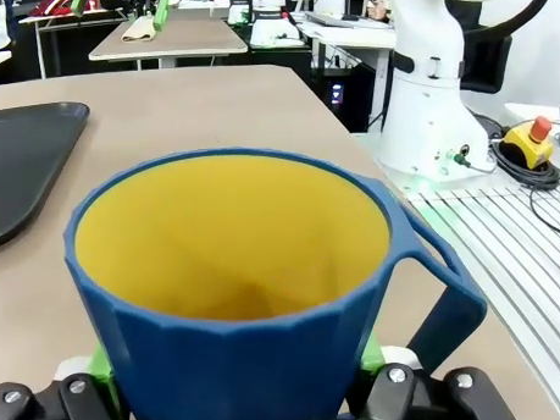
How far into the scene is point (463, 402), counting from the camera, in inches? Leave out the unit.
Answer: 3.5
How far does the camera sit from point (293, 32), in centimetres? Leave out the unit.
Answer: 172.2
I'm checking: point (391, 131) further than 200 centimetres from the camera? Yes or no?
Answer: No
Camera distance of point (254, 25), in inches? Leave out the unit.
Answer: 67.4
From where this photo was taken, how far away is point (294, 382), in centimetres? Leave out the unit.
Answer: 7.8
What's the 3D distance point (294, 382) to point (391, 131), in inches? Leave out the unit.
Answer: 26.3
